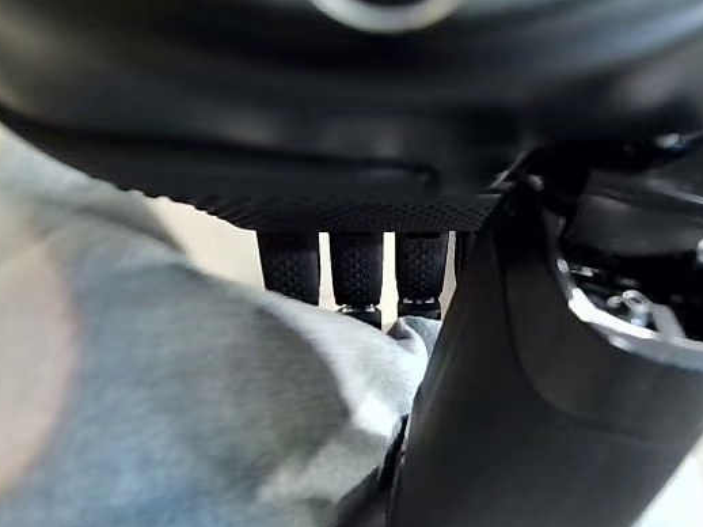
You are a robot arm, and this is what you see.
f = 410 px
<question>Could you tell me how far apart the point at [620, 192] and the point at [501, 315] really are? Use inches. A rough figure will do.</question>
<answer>approximately 1 in</answer>
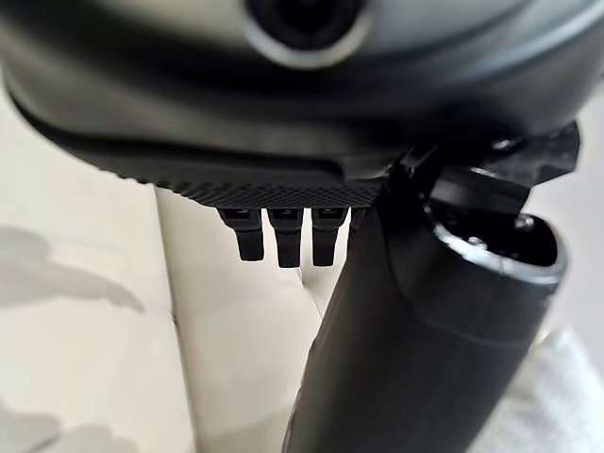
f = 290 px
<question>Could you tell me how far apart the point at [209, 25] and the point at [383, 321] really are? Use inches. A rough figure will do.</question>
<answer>approximately 3 in</answer>
